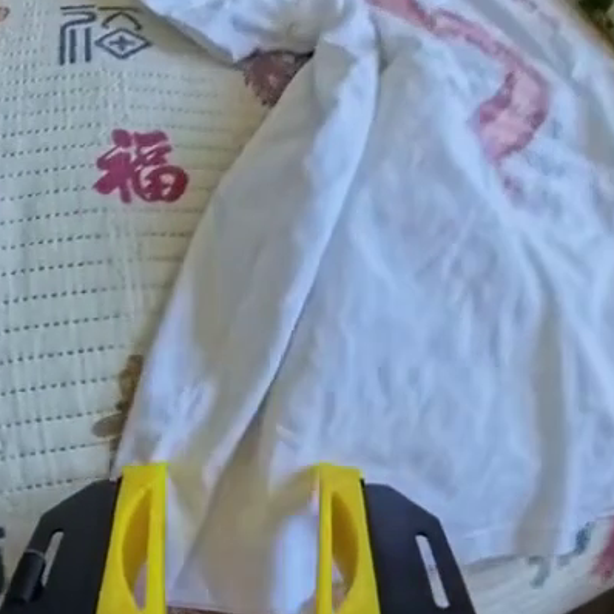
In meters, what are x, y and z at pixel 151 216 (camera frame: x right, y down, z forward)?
(-0.082, -0.053, 0.234)

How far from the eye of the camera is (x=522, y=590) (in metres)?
0.267

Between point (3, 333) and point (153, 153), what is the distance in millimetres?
134

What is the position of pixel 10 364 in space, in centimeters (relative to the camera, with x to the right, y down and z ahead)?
(-14.1, 1.9, 17.7)

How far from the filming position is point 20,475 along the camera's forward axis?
161 mm

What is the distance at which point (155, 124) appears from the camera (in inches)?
10.10

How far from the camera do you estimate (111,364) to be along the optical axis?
0.650 ft

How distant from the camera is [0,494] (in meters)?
0.153

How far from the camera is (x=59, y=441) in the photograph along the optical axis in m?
0.174

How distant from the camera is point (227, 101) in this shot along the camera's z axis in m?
0.286

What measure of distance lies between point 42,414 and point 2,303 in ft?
0.203

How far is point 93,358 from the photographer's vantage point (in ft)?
0.641

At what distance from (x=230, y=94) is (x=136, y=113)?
66 mm

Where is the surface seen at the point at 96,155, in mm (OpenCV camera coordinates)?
(-115, -95, 233)

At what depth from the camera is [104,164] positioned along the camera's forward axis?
9.14 inches
